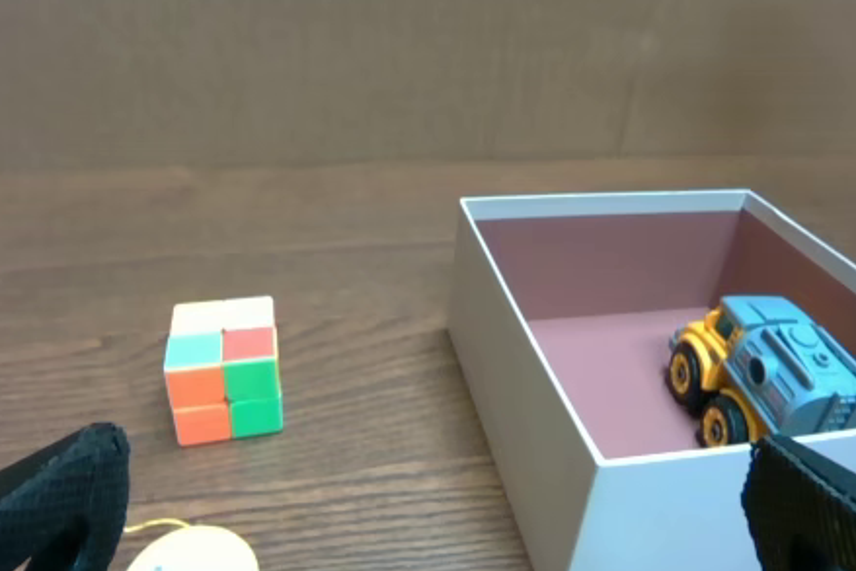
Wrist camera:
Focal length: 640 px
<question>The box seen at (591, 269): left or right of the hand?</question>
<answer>right</answer>
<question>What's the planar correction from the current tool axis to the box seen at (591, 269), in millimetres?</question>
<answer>95 mm right and 127 mm down</answer>
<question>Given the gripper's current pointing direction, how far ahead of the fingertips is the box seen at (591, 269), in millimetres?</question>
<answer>281 mm</answer>
